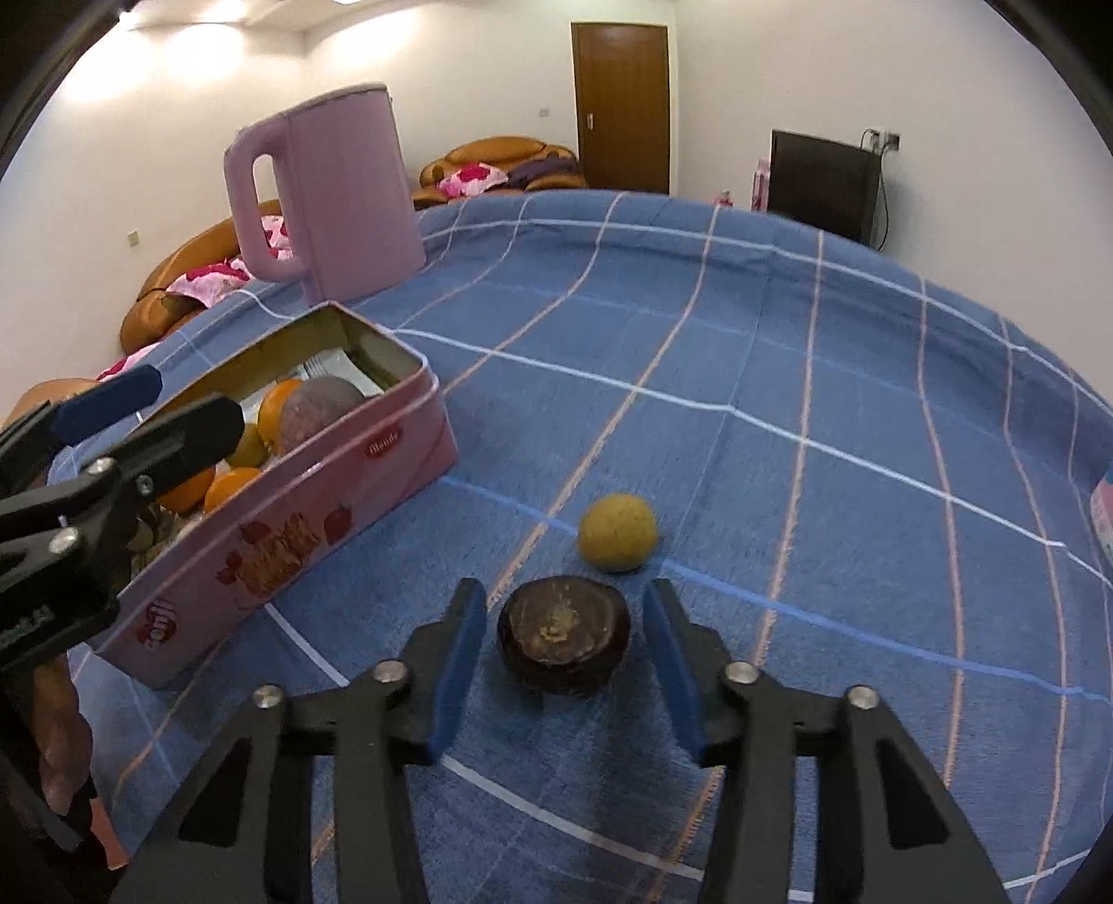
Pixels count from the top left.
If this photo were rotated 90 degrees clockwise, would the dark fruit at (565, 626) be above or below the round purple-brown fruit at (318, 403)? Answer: below
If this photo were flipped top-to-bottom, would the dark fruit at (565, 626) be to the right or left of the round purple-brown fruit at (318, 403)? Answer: right
